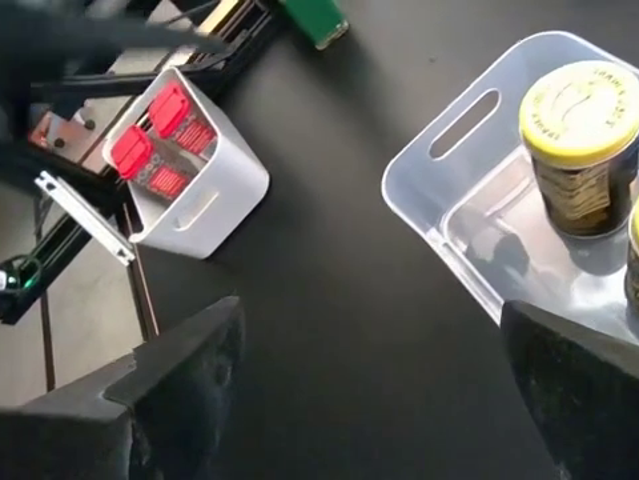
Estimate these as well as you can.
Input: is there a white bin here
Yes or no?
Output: yes
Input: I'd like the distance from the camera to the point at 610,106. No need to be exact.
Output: The point at 610,106 sits about 178 millimetres away.
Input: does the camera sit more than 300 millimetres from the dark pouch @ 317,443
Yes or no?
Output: There isn't a dark pouch in this view.
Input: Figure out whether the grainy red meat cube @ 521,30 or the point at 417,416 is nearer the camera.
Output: I can't find the grainy red meat cube in this picture.
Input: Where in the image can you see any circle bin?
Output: No circle bin in view, so I can't say.
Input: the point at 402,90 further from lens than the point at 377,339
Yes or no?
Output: yes
